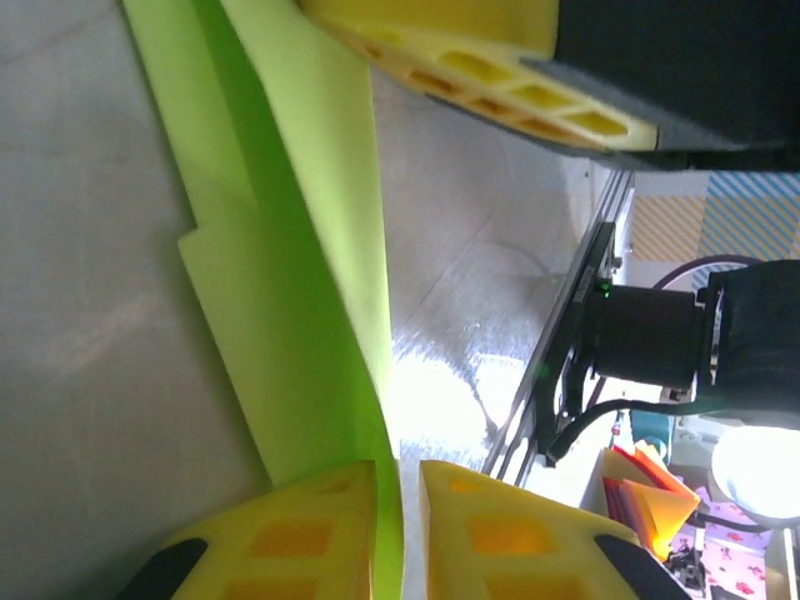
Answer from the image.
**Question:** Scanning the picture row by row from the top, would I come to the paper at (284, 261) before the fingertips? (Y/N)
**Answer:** Y.

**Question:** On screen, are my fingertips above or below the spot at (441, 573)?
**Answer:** Above.

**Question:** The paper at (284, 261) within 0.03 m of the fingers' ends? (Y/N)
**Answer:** N.

